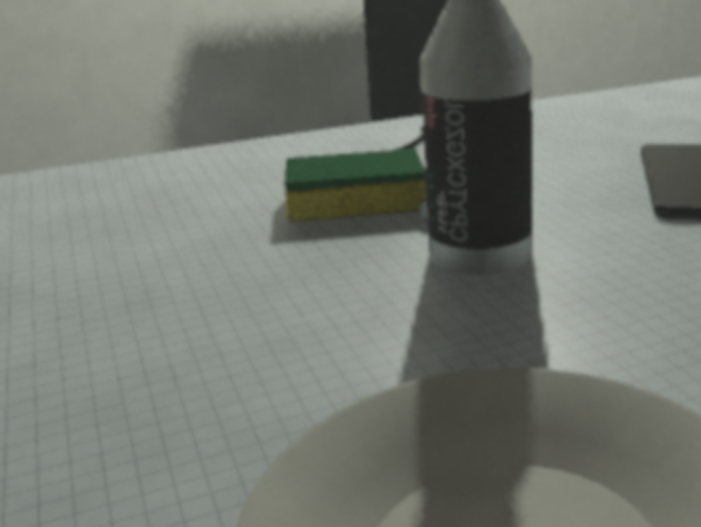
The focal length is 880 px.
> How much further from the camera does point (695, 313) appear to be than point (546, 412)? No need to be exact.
That's about 9 centimeters.
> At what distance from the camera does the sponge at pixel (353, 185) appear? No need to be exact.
I'd say 57 centimeters.
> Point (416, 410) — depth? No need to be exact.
About 34 centimeters from the camera.
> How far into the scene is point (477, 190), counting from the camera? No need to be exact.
That's 46 centimeters.
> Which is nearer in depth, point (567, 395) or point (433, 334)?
Pretty sure it's point (567, 395).
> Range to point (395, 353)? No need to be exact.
Roughly 41 centimeters.
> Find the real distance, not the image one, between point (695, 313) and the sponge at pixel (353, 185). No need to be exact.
Best guess: 24 centimeters.
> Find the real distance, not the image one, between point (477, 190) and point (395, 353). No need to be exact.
I'd say 11 centimeters.
